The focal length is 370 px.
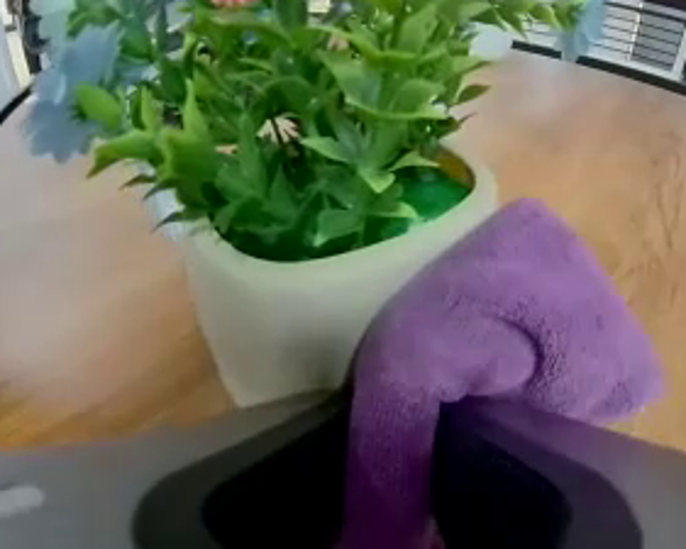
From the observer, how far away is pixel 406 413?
0.091 metres

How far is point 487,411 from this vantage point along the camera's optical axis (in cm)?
8.6

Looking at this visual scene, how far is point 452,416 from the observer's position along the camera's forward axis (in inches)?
3.49

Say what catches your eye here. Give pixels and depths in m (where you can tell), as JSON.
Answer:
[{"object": "purple cloth", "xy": [501, 323], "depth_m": 0.093}, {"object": "pot wall", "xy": [284, 318]}]

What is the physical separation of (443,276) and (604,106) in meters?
0.485

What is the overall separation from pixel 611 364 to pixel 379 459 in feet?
0.232

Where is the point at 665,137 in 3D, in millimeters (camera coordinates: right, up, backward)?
(381, 152, -316)

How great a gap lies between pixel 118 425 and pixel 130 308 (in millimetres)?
69

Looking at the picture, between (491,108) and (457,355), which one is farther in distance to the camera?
(491,108)

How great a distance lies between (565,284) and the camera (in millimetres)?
91

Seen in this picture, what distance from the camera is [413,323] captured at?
3.83 inches

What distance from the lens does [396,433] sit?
0.092 metres

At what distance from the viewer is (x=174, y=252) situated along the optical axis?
228 millimetres

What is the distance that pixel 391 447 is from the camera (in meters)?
0.092

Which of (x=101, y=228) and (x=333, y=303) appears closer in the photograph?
(x=333, y=303)

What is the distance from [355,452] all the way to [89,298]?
0.621 ft

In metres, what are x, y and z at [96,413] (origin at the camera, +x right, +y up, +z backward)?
(-0.112, -0.065, -0.154)

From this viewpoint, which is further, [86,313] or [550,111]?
[550,111]
